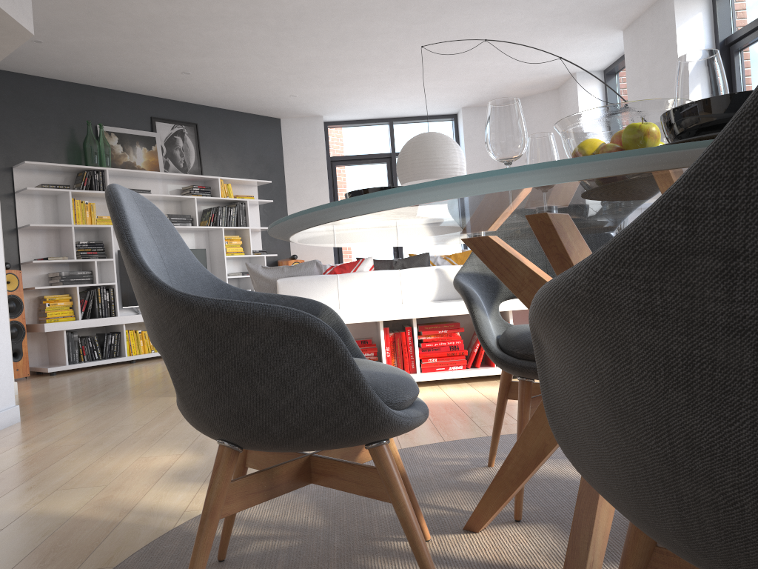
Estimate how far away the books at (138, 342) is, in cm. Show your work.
Opposite edges: (136, 330), (139, 354)
True span: about 26.1 cm
Span in the image = sqrt((139 - 136)^2 + (354 - 330)^2) = 24 px
Focal length: about 660 px
Depth = focal length * true span / span in the image = 660 * 26.1 / 24 = 717.8 cm
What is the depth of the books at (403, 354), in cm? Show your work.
Opposite edges: (403, 331), (407, 372)
True span: about 25.9 cm
Span in the image = sqrt((407 - 403)^2 + (372 - 331)^2) = 41 px
Depth = focal length * true span / span in the image = 660 * 25.9 / 41 = 416.9 cm
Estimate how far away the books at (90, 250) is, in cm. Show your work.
Opposite edges: (75, 250), (105, 250)
True span: about 30.6 cm
Span in the image = 105 - 75 = 30 px
Depth = focal length * true span / span in the image = 660 * 30.6 / 30 = 673.2 cm
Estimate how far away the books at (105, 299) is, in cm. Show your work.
Opposite edges: (104, 286), (107, 317)
True span: about 31.9 cm
Span in the image = sqrt((107 - 104)^2 + (317 - 286)^2) = 31 px
Depth = focal length * true span / span in the image = 660 * 31.9 / 31 = 679.2 cm
